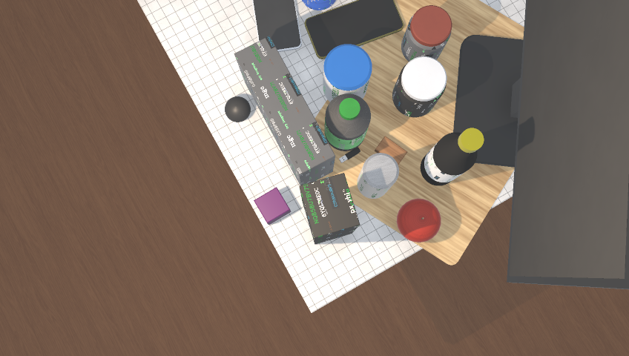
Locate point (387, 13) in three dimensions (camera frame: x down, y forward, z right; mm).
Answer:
(-281, 1080, 125)

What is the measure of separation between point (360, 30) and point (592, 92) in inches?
18.35

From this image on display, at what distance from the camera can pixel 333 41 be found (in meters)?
1.07

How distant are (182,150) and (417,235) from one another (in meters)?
1.14

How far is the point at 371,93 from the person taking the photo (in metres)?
1.07

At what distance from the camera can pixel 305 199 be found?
83.9 centimetres

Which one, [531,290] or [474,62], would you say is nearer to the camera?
[474,62]

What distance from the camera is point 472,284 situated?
1889mm

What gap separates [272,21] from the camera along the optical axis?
1.08 meters

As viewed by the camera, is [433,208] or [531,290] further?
[531,290]

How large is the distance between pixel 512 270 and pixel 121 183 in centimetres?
135.5

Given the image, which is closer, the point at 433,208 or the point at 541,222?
the point at 541,222

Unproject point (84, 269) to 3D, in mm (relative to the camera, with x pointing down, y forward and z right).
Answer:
(275, 1899, -692)

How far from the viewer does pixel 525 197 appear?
2.926ft

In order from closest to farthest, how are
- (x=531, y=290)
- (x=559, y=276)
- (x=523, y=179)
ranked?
(x=559, y=276), (x=523, y=179), (x=531, y=290)

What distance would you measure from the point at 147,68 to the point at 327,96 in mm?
1109

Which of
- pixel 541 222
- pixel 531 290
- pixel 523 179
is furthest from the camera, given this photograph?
pixel 531 290

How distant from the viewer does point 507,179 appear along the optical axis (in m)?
1.05

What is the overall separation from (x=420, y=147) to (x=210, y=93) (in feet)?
1.20

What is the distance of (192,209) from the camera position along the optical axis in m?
1.93

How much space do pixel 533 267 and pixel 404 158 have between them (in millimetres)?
303

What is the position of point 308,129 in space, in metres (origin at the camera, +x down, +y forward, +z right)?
(-0.070, 0.908, -0.009)

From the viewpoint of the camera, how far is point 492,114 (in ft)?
3.45
